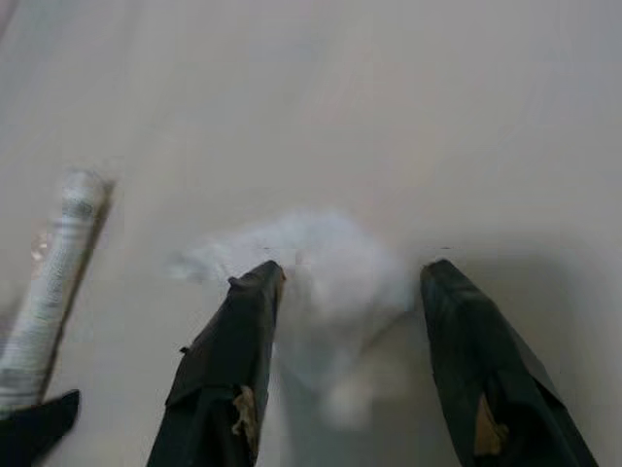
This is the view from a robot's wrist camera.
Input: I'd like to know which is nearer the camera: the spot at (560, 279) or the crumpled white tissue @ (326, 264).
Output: spot at (560, 279)
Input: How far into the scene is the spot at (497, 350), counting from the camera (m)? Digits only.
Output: 0.068
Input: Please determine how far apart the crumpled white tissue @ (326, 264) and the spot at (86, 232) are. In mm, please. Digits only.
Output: 154
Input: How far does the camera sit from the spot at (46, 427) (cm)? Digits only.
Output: 17.4
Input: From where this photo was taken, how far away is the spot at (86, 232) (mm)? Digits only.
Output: 209
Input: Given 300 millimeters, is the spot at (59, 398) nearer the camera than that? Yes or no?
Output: yes
